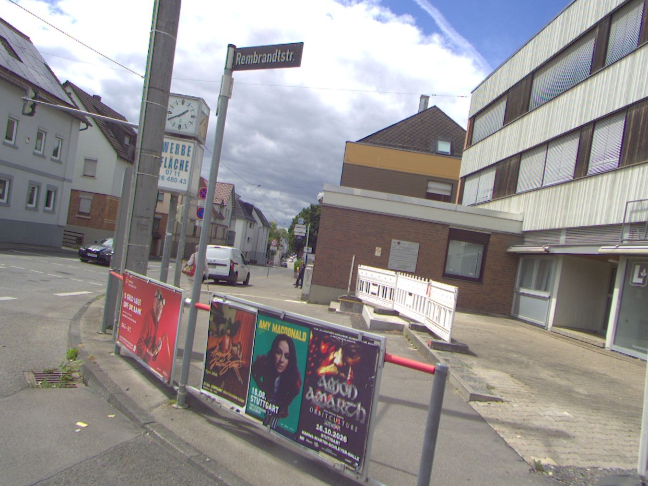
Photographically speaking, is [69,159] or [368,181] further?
[368,181]

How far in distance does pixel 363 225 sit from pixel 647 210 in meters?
8.74

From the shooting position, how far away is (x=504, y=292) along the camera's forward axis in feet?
55.8

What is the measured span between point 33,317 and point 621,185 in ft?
44.2

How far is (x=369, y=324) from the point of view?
1178cm

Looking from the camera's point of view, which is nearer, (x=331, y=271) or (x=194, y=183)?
(x=194, y=183)

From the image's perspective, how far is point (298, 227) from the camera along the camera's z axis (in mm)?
48220

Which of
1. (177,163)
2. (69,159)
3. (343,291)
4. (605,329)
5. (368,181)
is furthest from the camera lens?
(368,181)

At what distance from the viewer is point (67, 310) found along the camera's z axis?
9756mm

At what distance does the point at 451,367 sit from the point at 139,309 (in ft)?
14.6

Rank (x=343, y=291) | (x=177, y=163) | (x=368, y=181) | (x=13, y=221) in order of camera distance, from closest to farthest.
(x=177, y=163), (x=343, y=291), (x=13, y=221), (x=368, y=181)

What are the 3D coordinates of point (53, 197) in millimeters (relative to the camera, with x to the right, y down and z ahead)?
(-17165, -2716, 30378)

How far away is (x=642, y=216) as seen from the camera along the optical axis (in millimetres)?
11156

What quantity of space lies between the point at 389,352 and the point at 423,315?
238 cm

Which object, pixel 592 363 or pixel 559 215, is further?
pixel 559 215

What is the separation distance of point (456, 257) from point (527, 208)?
2.97 m

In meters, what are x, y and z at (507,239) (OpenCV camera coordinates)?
(6.62, -0.11, 17.03)

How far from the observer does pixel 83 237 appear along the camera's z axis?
34.4 m

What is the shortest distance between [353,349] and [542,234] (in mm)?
10148

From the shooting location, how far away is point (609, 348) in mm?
11677

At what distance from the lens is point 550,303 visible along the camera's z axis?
14575mm

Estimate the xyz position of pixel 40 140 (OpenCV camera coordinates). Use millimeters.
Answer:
(-18587, -6448, 31601)

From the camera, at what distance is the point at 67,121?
3057 centimetres
